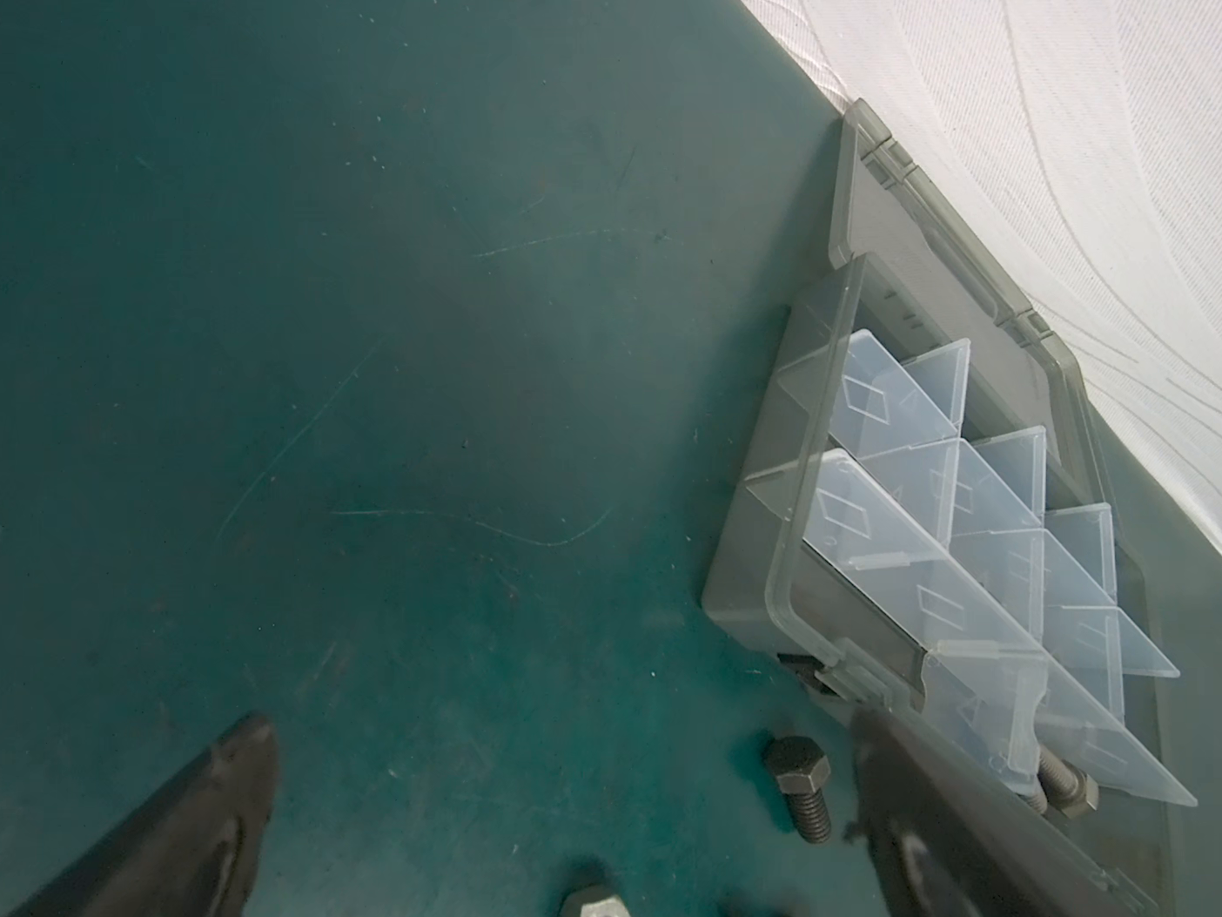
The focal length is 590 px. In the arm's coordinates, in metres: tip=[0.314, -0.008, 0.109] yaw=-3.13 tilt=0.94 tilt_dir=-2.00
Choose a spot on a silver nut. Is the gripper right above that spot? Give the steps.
Silver nut: at (593, 910)
Where the gripper would land: (386, 709)
Offset right in the image ≈ 0.066 m
Offset up in the image ≈ -0.055 m
Image right, in the arm's axes = (cos(yaw), sin(yaw)) = (cos(-3.13), sin(-3.13)) = (-1.000, -0.012)
Image up, in the arm's axes = (-sin(yaw), cos(yaw)) = (0.012, -1.000)
Move = offset right × image right + offset up × image up = 0.066 × (-1.000, -0.012) + (-0.055) × (0.012, -1.000) = (-0.067, 0.054) m
Target = tip + move = (0.314, -0.008) + (-0.067, 0.054) = (0.247, 0.046) m
Distance to move = √((-0.067)² + 0.054²) = 0.086 m
Lined up (within 0.02 m)? 0.086 ≥ 0.02, so no
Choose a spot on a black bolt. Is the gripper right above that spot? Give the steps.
Black bolt: at (795, 761)
Where the gripper would land: (386, 709)
Offset right in the image ≈ 0.159 m
Offset up in the image ≈ -0.024 m
Image right, in the arm's axes = (cos(yaw), sin(yaw)) = (cos(-3.13), sin(-3.13)) = (-1.000, -0.012)
Image up, in the arm's axes = (-sin(yaw), cos(yaw)) = (0.012, -1.000)
Move = offset right × image right + offset up × image up = 0.159 × (-1.000, -0.012) + (-0.024) × (0.012, -1.000) = (-0.159, 0.022) m
Target = tip + move = (0.314, -0.008) + (-0.159, 0.022) = (0.155, 0.014) m
Distance to move = √((-0.159)² + 0.022²) = 0.161 m
Lined up (within 0.02 m)? 0.161 ≥ 0.02, so no
